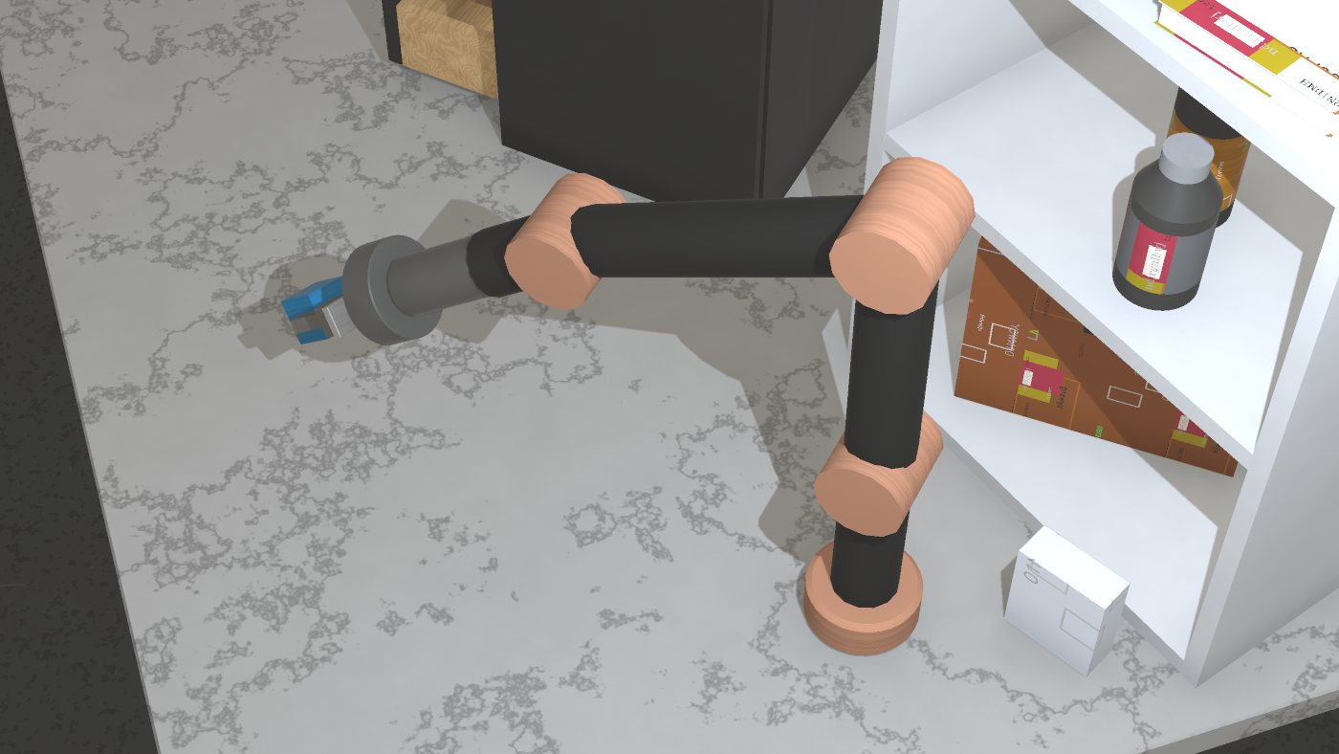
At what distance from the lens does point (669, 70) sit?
164.2cm

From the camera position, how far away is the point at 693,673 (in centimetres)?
147.3

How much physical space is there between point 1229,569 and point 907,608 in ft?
0.70

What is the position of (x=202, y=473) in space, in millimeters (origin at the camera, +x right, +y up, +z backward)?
(-332, -68, -1578)

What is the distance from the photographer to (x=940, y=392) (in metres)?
1.61

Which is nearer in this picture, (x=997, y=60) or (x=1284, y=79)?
(x=1284, y=79)

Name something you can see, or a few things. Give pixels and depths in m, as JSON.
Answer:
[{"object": "bottle", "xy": [1169, 226], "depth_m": 1.313}]

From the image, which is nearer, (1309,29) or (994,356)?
(1309,29)

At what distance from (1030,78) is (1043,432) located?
0.26 metres

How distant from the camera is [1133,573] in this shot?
4.950 ft

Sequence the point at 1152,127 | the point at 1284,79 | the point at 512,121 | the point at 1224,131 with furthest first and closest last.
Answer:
the point at 512,121 > the point at 1152,127 > the point at 1224,131 > the point at 1284,79

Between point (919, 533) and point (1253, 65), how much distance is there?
0.48m

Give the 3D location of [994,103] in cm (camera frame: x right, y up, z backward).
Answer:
(21.7, 18.3, -148.7)

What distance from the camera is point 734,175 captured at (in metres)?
1.69

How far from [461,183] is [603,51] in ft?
0.59

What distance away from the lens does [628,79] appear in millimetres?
1670

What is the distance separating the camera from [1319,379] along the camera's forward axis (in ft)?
4.07

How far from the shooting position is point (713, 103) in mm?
1644
